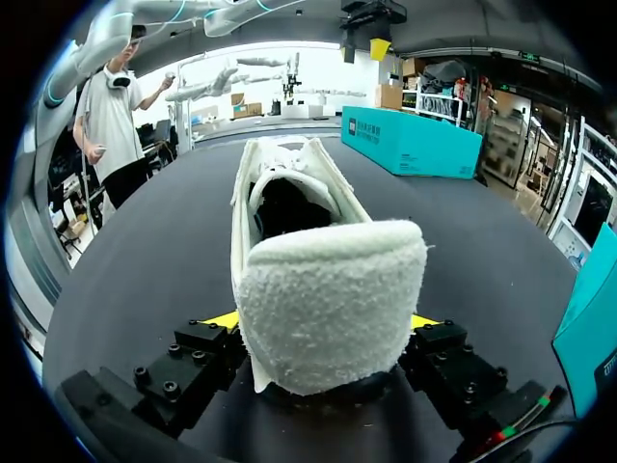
Query: What depth does the camera see the spot at pixel (174, 243) at?
Result: Roughly 209 mm.
Query: What depth does the camera see the spot at pixel (197, 332) at?
Result: Roughly 64 mm.
Query: What depth does the camera see the spot at pixel (273, 66) at?
Result: Roughly 1130 mm.
Query: What depth does the camera see the spot at pixel (467, 144) at?
Result: Roughly 384 mm.
Query: What depth does the camera see the spot at pixel (288, 75) at?
Result: Roughly 1213 mm.
Query: What depth does the camera see the spot at pixel (458, 123) at?
Result: Roughly 2238 mm.
Query: i need the depth for the spot at pixel (218, 304)
Result: Around 149 mm.
